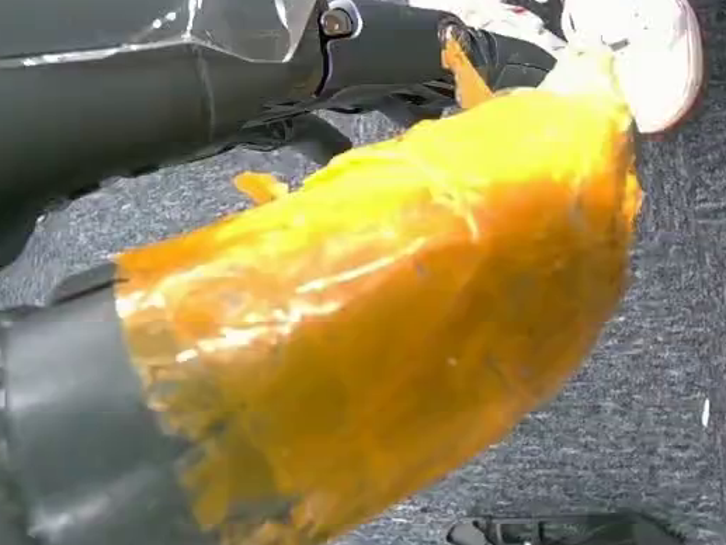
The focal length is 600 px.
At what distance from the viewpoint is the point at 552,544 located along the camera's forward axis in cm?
60.3

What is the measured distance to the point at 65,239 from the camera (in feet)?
3.82

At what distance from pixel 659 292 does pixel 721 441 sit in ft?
0.53

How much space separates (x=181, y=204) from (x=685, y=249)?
2.532ft

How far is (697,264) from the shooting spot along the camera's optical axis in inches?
23.93

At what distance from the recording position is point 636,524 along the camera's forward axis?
579 mm

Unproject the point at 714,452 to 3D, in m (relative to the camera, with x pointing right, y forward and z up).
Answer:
(0.350, 0.565, -0.180)

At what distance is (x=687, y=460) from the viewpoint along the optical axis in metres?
0.58

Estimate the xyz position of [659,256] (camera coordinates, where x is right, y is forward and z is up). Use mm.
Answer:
(324, 630, 18)

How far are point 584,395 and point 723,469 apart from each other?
0.15m

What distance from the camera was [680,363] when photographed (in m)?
0.60

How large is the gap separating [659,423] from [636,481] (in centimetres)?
6.4

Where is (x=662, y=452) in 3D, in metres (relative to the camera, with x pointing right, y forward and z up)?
(0.308, 0.589, -0.186)

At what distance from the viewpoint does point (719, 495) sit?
555 millimetres

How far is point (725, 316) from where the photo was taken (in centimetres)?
58.5

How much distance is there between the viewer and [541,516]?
63.5 cm

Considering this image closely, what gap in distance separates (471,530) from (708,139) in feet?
1.67

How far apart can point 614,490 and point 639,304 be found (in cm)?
20.0
